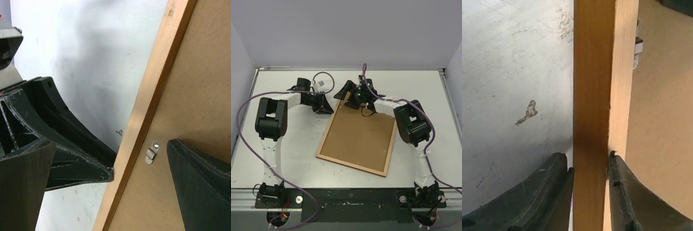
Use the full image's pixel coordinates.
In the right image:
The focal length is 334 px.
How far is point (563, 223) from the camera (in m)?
0.125
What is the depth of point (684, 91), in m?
0.216
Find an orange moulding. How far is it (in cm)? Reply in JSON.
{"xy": [594, 49], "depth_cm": 12.9}
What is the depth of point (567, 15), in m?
0.128
